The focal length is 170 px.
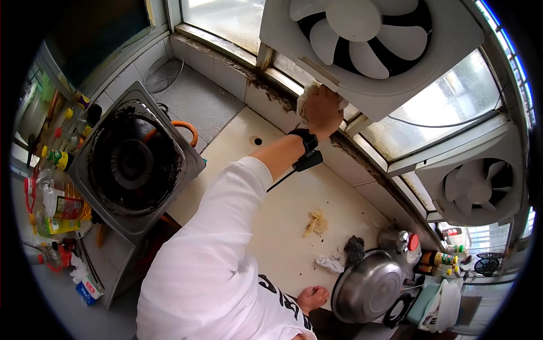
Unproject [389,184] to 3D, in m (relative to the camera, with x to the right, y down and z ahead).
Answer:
(0.373, 0.056, 0.476)

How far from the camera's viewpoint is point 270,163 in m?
0.320

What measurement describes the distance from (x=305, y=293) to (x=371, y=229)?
35.6 cm

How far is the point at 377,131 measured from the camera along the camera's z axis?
41.8cm

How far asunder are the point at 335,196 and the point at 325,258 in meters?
0.215

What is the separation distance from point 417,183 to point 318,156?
40.1 centimetres

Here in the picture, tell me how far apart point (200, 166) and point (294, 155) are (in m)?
0.228

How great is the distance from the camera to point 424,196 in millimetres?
467

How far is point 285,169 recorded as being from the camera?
0.342 m

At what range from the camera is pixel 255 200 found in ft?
0.844

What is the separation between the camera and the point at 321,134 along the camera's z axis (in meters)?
0.379

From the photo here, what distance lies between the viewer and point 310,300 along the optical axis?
1.412 ft

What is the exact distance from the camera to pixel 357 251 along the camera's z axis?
19.99 inches

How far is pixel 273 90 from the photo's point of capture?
1.508 ft

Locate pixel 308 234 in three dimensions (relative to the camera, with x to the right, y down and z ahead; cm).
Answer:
(10.7, 21.9, 52.6)

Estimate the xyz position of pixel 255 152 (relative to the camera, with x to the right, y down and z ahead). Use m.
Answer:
(-0.036, -0.025, 0.310)

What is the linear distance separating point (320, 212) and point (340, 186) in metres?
0.131

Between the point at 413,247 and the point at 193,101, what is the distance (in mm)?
1026
